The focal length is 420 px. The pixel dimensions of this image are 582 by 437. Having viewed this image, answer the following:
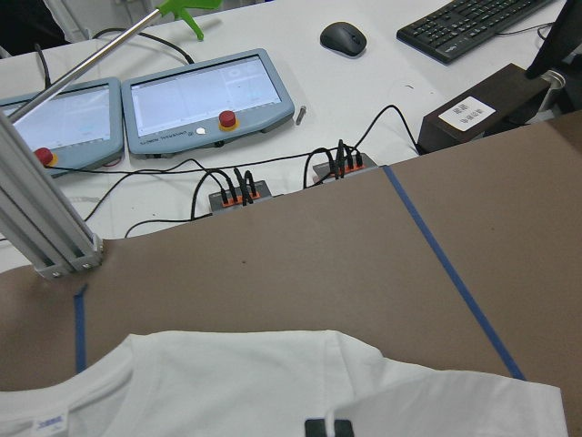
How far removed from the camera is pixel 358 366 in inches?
15.85

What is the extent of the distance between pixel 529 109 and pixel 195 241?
1.943ft

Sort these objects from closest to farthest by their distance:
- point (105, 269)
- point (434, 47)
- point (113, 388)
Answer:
point (113, 388) → point (105, 269) → point (434, 47)

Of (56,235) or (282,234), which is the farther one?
(282,234)

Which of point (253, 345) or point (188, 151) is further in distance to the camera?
point (188, 151)

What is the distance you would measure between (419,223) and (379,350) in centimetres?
16.6

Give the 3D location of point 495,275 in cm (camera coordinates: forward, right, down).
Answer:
(45.9, 22.2, 6.4)

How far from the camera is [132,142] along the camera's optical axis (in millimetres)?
723

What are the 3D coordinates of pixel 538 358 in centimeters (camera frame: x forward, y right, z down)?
(40.4, 23.7, 13.6)

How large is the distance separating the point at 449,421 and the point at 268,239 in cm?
26.2

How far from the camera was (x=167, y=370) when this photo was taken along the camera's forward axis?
41.3 cm

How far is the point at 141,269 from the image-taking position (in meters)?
0.483

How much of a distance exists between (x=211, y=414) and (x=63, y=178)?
1.715 feet

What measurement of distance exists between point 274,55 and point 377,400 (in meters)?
0.757

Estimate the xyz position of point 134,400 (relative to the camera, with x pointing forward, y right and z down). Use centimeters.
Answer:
(39.7, -14.9, 17.3)

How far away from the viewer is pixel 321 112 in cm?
79.6

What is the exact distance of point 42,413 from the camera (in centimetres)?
39.1

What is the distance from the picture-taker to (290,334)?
42.6 centimetres

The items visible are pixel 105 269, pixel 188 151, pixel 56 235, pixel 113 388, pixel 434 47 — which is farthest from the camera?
pixel 434 47

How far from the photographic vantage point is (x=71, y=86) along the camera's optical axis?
0.819 m

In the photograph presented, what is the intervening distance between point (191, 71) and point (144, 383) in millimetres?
629

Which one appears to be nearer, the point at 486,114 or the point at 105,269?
the point at 105,269

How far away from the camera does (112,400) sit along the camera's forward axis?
399mm
